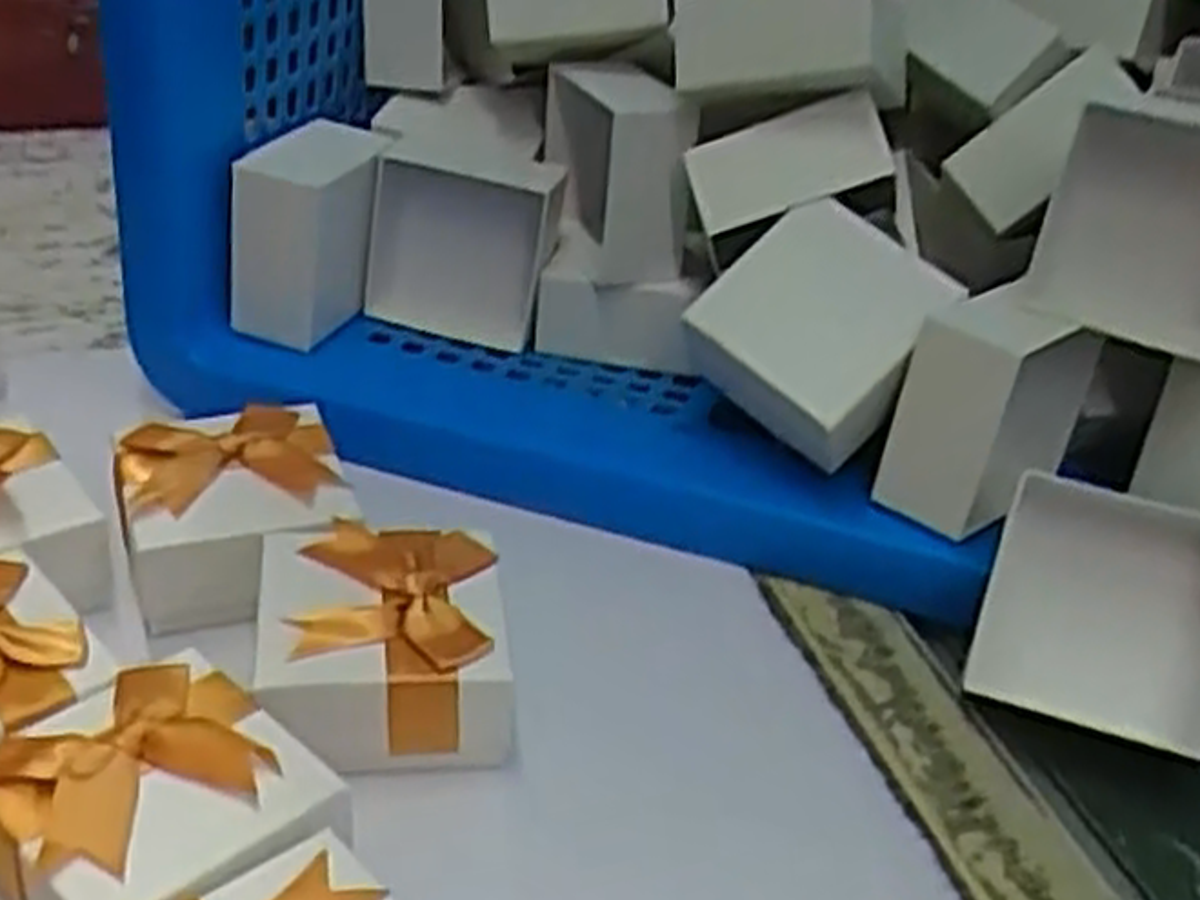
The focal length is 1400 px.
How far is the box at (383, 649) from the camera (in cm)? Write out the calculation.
Opposite edges: (254, 664), (511, 665)
Actual size ≈ 7.4 cm
Size in pixels = √((511 − 254)² + (665 − 664)²) = 257 px
Distance from the camera = focal length × actual size ÷ size in pixels = 1400 × 7.4 ÷ 257 = 40.3 cm
